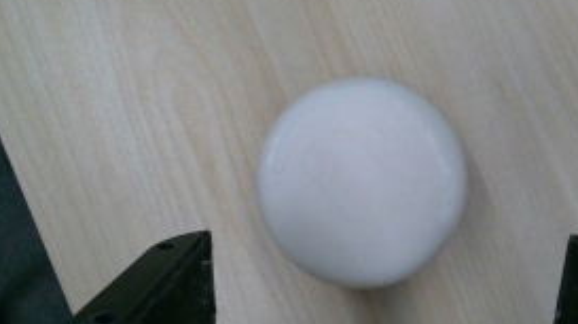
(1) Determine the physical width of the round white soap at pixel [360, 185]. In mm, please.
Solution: 64 millimetres
